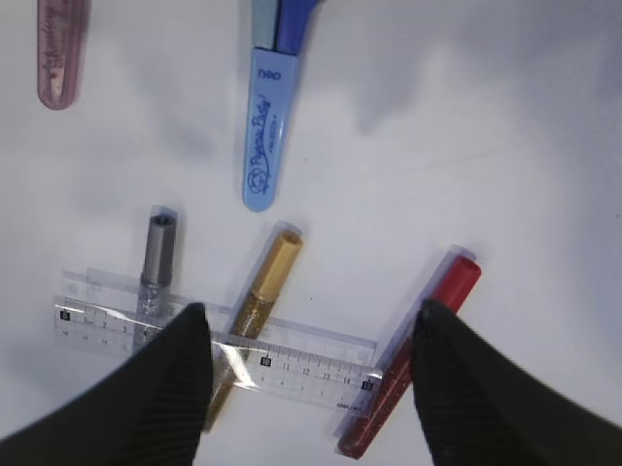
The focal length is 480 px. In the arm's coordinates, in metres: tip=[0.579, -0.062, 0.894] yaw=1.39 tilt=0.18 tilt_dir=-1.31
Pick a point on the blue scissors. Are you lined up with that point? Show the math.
Blue scissors: pixel (267, 146)
Where the gripper would land: (340, 168)
Error right in the image: about -0.029 m
Error up in the image: about 0.011 m
Image right, in the arm's axes = (cos(yaw), sin(yaw)) = (cos(1.39), sin(1.39)) = (0.180, 0.984)
Image up, in the arm's axes = (-sin(yaw), cos(yaw)) = (-0.984, 0.180)
Move = error right * image right + error up * image up = -0.029 * (0.180, 0.984) + 0.011 * (-0.984, 0.180) = (-0.016, -0.027) m
Goal = tip + move = (0.579, -0.062) + (-0.016, -0.027) = (0.563, -0.089) m
Length of the move = sqrt((-0.016)^2 + (-0.027)^2) = 0.031 m
Lined up (within 0.02 m)? 0.031 >= 0.02, so no
